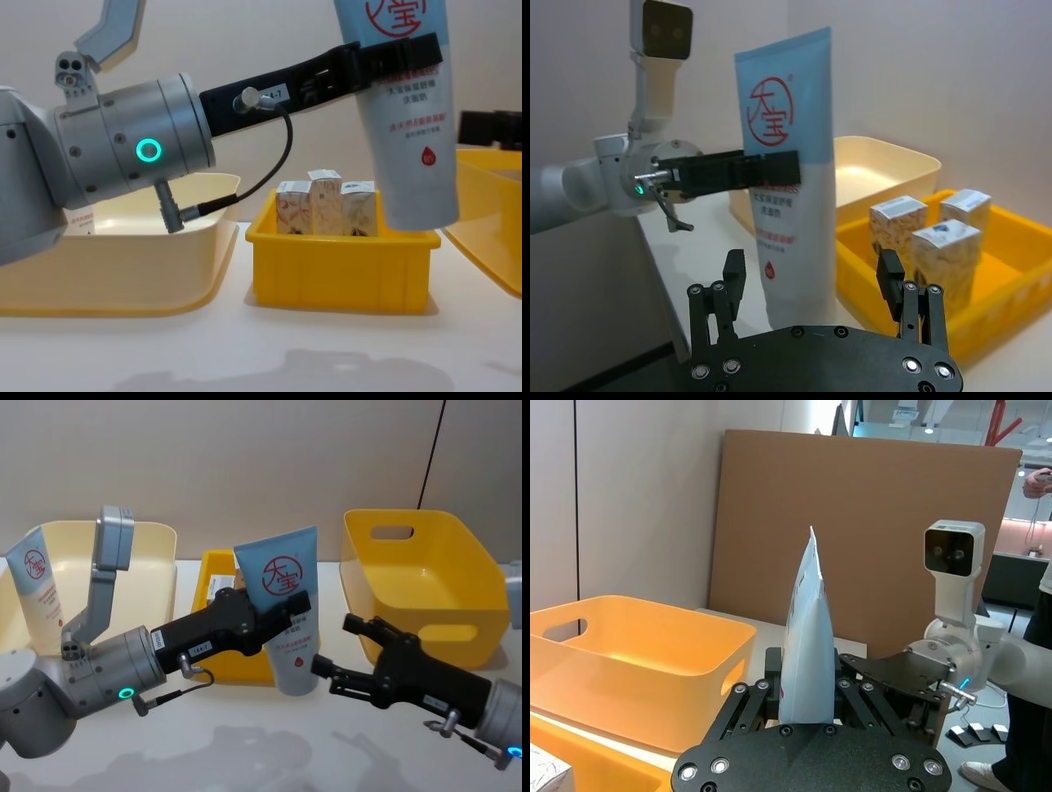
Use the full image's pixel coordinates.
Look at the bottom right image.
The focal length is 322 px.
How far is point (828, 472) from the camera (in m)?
0.801
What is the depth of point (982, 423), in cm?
358.5
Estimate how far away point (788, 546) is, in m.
0.873
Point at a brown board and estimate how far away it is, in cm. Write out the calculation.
Pixel: (856, 522)
Endpoints: (855, 640), (871, 439)
Span in pixels = sqrt((871 - 855)^2 + (640 - 439)^2) = 202 px
True span ≈ 50.5 cm
Depth = focal length * true span / span in pixels = 322 * 50.5 / 202 = 80.5 cm
